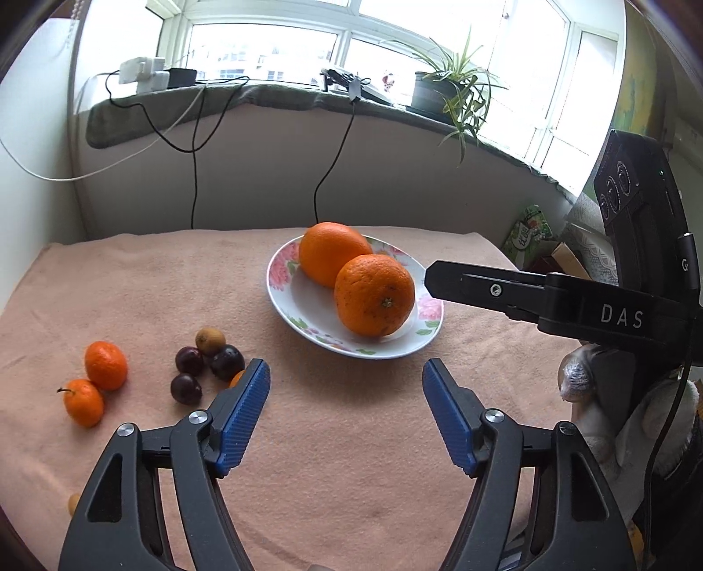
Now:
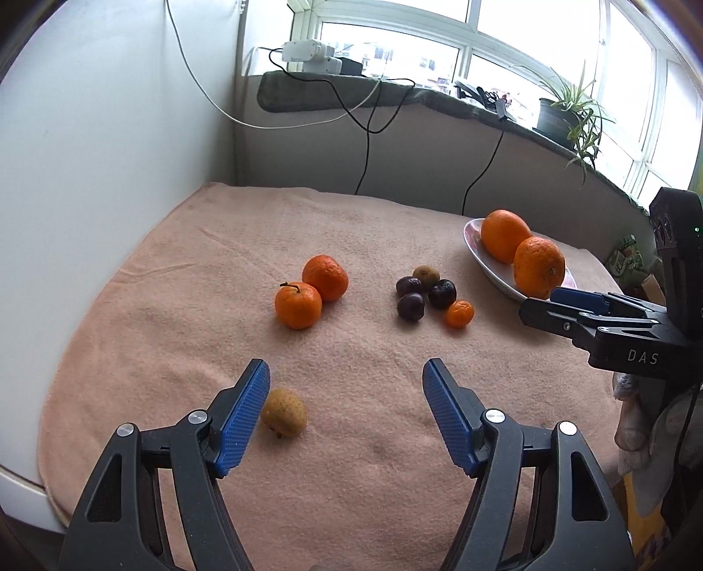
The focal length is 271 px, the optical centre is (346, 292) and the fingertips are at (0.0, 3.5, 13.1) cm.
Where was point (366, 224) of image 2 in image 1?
[166, 273]
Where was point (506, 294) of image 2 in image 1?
[316, 344]
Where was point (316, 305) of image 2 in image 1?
[93, 403]
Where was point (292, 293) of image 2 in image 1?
[69, 396]
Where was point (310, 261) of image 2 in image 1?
[87, 351]
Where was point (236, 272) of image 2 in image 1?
[50, 363]
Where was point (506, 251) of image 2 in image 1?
[329, 277]
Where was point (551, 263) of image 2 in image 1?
[383, 293]
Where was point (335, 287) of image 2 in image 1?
[112, 376]
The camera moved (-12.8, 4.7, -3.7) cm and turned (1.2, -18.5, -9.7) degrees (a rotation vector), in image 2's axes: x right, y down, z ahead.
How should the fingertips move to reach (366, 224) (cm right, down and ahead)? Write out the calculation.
Same point in image 1: (166, 273)
Lens distortion: too large to triangulate
Estimated depth ≈ 33.8 cm
Right of the camera ≈ 2.5 cm
Down from the camera ≈ -8.7 cm
Offset = (right, down, depth) − fingertips = (2.5, -8.7, 33.8) − (0.0, 3.5, 13.1) = (2.5, -12.2, 20.7) cm
Would the fingertips close on that exact spot? no
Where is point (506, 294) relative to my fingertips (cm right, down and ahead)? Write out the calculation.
Same point in image 1: (316, 344)
Lens distortion: too large to triangulate
Estimated depth ≈ 26.3 cm
Right of the camera ≈ 17.8 cm
Down from the camera ≈ 0.2 cm
Offset = (right, down, depth) − fingertips = (17.8, 0.2, 26.3) − (0.0, 3.5, 13.1) = (17.8, -3.3, 13.2) cm
Would the fingertips close on that exact spot? no
